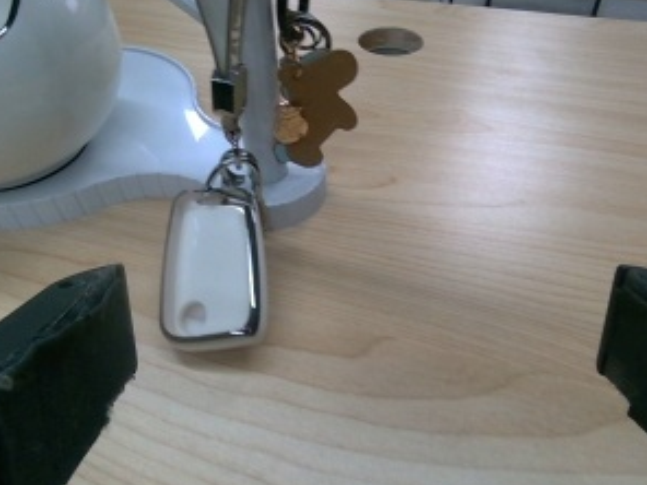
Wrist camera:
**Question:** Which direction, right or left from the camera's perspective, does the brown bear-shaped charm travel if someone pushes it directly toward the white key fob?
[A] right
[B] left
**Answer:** B

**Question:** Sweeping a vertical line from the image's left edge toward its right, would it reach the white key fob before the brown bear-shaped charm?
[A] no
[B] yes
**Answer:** B

